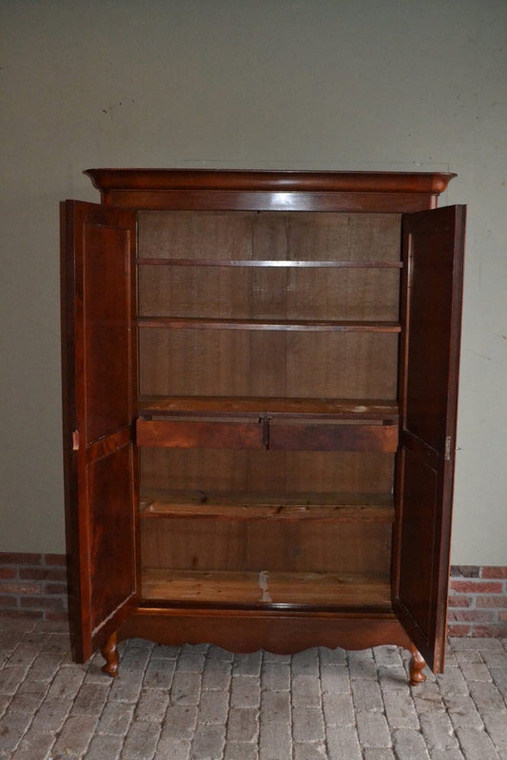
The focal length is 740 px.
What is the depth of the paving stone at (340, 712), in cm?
265.6
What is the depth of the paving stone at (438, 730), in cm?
252.9
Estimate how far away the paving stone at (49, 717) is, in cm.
260.7
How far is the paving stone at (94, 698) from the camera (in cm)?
270.9
